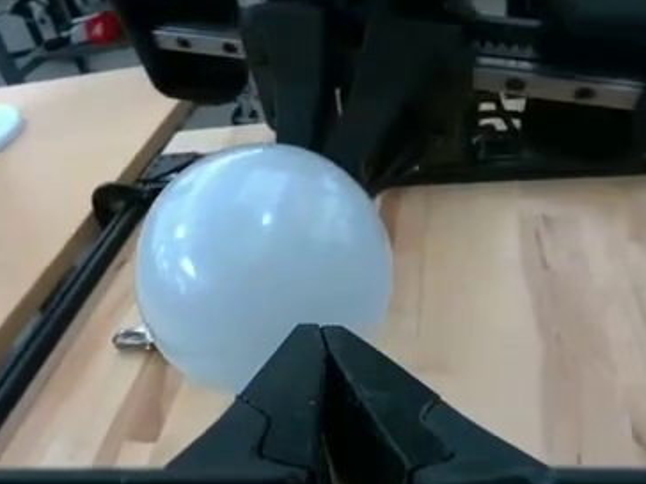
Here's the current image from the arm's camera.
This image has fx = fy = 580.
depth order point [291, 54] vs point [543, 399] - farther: point [543, 399]
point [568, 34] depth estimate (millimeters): 172
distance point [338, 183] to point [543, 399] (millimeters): 336
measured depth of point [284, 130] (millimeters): 188
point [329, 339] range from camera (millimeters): 97
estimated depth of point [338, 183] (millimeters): 127
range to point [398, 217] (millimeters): 598
